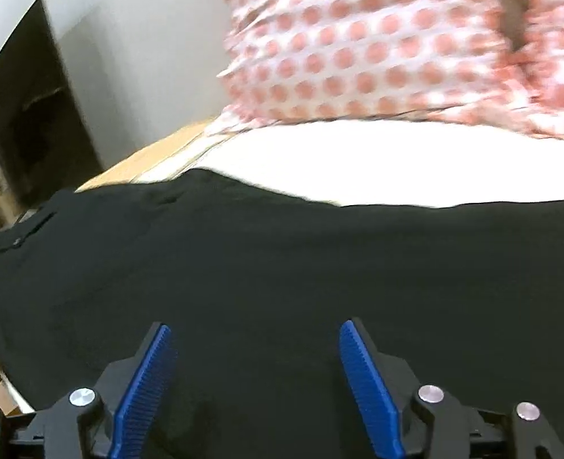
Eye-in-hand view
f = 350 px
Q: Which is farther out, pixel column 525, row 226 or pixel column 435, row 419?
A: pixel column 525, row 226
Q: For this image, determine the depth of pixel column 343, row 104.
A: 45.0 centimeters
Q: Depth of pixel column 199, row 257 from the viewer?
A: 21.8 centimeters
Q: Compared to pixel column 88, row 280, how much farther from the lens is pixel column 497, row 71?
A: 11.4 centimeters
Q: the depth at pixel column 436, row 325?
A: 13.5 centimeters
